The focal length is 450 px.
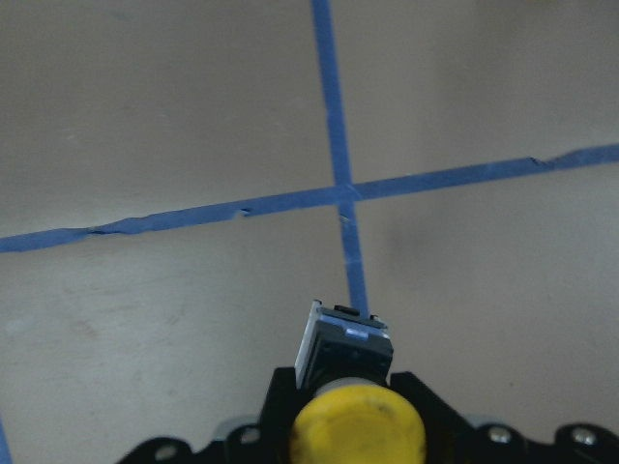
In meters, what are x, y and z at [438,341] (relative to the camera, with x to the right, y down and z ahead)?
(0.076, 0.066, 0.270)

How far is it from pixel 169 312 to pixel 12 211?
0.369ft

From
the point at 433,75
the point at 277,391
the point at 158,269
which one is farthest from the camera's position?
the point at 158,269

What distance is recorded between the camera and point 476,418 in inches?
10.73

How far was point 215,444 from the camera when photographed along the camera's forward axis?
113 millimetres

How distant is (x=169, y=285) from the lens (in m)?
0.272

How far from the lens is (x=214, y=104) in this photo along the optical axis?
0.257m

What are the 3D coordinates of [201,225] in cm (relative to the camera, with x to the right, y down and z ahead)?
(-6.5, -0.4, 26.7)

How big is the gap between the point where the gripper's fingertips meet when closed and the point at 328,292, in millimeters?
111

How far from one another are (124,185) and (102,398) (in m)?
0.136

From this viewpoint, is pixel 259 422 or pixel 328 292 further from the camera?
pixel 328 292

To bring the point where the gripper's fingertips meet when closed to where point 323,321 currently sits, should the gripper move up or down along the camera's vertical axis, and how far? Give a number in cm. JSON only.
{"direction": "up", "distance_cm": 2.5}

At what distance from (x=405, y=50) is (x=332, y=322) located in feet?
0.540

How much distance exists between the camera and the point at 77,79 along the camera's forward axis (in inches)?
10.15

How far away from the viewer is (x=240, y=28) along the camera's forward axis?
0.251 metres

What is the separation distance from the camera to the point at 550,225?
0.848ft

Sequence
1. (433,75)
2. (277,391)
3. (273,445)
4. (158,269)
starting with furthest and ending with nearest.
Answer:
(158,269) > (433,75) > (277,391) > (273,445)

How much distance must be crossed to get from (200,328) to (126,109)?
13.6 centimetres

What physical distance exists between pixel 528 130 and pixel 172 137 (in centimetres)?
20.2

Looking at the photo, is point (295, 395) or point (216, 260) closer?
point (295, 395)

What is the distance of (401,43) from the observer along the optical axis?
0.815 ft

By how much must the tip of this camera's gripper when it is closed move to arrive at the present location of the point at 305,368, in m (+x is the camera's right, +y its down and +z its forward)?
(-0.014, -0.011, -0.006)

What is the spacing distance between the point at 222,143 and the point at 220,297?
0.092m

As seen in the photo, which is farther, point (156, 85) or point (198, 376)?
point (198, 376)

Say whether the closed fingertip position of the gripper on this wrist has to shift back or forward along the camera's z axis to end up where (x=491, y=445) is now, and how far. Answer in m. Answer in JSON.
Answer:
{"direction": "back", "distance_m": 0.054}

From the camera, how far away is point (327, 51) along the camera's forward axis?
0.251 meters

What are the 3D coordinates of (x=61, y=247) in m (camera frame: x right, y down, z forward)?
(-0.151, 0.010, 0.272)
